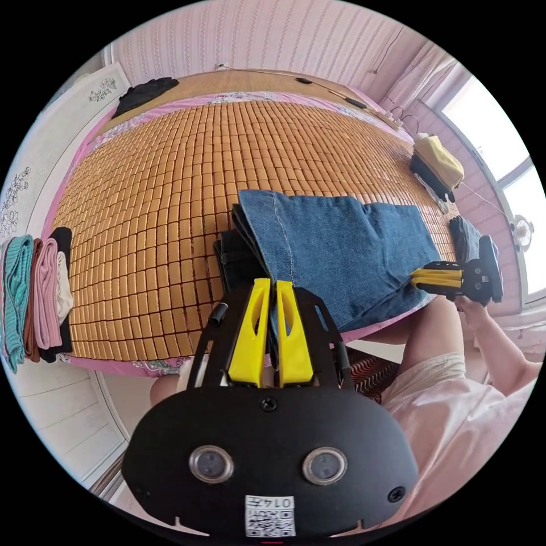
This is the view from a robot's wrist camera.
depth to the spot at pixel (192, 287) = 0.226 m.
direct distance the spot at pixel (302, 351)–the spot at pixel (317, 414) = 0.031 m.
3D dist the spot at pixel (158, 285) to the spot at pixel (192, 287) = 0.062 m.
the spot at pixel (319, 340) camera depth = 0.075 m.
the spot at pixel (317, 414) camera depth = 0.042 m.
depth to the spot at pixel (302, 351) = 0.070 m.
